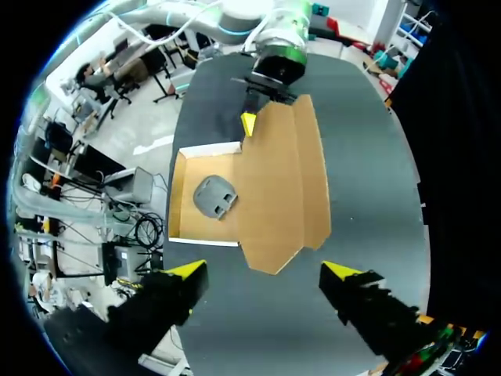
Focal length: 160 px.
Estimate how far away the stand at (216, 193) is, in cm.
32.8
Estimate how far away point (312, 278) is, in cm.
29.2
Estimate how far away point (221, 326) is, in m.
0.272
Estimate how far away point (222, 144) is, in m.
0.319
